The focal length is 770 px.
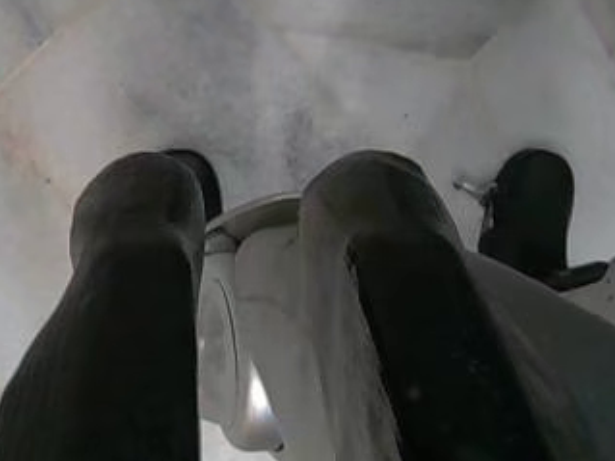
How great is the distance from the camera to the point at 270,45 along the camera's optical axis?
0.601 metres

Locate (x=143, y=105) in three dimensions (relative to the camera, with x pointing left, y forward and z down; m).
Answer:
(0.127, 0.586, -0.097)

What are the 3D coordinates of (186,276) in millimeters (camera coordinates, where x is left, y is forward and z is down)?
(13, 81, 5)

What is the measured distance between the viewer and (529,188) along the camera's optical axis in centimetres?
65.8

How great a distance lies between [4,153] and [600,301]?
42.3 centimetres

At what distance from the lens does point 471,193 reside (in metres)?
0.663

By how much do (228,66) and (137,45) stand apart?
2.87 inches

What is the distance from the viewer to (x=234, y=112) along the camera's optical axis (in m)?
0.605

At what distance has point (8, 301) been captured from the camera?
588 mm

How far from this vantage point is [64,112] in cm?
57.2

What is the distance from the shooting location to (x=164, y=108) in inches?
23.27

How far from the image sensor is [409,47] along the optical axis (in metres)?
0.627

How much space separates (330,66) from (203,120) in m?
0.111

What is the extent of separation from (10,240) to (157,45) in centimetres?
19.1

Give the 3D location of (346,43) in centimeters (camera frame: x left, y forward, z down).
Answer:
(-3.1, 61.5, -14.9)

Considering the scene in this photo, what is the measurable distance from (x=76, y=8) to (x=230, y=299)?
34.5 cm

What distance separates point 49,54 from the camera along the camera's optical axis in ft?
1.842

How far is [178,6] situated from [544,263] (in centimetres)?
36.1
